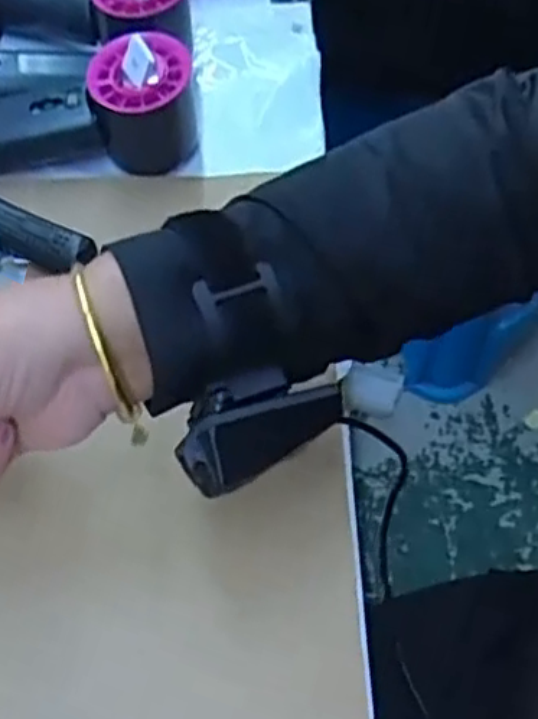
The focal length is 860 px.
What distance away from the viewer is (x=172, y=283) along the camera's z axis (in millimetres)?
329

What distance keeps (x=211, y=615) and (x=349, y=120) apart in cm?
73.8

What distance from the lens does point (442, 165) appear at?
364 mm

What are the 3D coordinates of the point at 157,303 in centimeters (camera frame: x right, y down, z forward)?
(-4.2, -2.0, 33.1)

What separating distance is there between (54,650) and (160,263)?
187 millimetres

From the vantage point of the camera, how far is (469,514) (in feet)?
4.025

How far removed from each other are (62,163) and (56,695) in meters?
0.303

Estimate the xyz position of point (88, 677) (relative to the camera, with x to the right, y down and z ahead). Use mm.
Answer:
(-84, 148, 381)

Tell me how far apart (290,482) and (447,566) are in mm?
809

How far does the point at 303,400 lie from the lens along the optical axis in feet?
1.191

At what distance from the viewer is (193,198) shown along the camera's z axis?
538mm

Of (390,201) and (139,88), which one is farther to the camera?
(139,88)

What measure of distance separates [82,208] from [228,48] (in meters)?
0.147

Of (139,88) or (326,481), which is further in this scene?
(139,88)

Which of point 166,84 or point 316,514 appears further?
point 166,84

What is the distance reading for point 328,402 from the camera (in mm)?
371

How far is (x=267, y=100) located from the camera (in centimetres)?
57.1

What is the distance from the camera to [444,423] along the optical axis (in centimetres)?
130.3

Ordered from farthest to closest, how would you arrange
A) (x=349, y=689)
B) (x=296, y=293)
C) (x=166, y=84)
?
(x=166, y=84), (x=349, y=689), (x=296, y=293)

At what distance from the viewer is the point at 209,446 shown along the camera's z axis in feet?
1.111

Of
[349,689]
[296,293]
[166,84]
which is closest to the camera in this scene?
[296,293]

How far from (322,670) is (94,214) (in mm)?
301

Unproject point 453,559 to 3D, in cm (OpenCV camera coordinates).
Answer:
(25.2, 27.5, 118.4)
